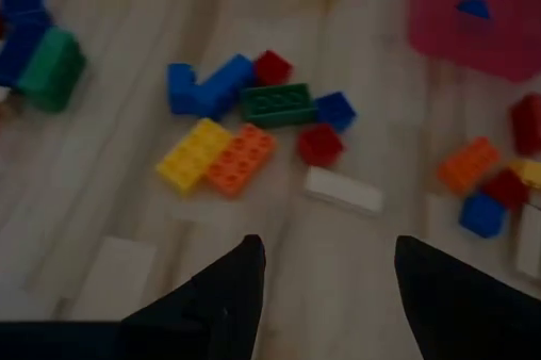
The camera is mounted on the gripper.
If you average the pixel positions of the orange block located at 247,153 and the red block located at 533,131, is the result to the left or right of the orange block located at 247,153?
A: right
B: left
A
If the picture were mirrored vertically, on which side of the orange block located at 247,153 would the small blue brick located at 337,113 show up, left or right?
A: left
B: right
B
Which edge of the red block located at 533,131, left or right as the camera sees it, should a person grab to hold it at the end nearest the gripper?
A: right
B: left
B
